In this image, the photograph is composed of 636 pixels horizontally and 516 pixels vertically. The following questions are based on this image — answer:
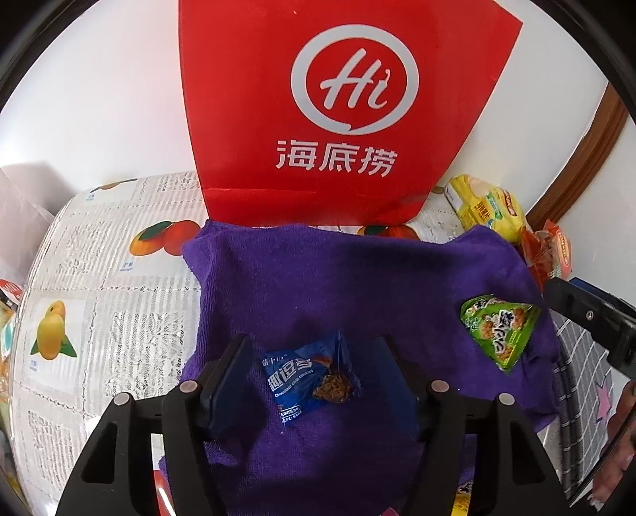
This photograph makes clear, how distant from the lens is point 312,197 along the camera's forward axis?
0.209 m

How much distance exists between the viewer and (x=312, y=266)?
200 mm

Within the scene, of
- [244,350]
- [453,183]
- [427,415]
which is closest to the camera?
[427,415]

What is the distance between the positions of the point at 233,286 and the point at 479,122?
1.278ft

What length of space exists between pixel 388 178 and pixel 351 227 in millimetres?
75

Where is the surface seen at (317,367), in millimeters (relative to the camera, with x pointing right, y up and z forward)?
(2, -61, 154)

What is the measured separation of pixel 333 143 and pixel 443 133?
93 mm

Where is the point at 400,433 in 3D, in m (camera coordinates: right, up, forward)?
(0.065, -0.119, 0.148)

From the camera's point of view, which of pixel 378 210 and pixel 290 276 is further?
pixel 378 210

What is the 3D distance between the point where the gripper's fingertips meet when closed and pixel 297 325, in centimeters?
5.4

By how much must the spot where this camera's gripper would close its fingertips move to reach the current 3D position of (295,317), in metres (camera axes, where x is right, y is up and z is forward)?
(-0.014, 0.003, 0.055)

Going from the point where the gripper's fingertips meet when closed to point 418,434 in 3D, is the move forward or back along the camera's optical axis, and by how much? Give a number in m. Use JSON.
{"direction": "back", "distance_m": 0.071}

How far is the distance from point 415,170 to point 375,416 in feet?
0.673

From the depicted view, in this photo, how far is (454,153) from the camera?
0.567 feet

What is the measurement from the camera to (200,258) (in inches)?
7.18

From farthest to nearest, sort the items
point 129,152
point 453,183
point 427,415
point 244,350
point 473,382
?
point 453,183 > point 129,152 > point 473,382 > point 244,350 > point 427,415

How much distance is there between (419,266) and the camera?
21.8 cm

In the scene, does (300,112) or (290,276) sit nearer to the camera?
(300,112)

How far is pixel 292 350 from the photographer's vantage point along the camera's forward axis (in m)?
0.164

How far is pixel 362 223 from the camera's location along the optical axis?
255mm

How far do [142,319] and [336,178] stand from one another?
0.203 m

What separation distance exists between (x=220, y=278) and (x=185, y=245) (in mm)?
61

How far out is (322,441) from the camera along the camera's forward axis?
140 mm

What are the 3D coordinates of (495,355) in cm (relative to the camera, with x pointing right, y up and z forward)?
(17.5, -7.7, 17.9)

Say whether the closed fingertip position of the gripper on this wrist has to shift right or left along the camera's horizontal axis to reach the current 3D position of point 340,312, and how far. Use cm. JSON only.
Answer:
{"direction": "right", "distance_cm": 2.2}

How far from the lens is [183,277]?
0.196 metres
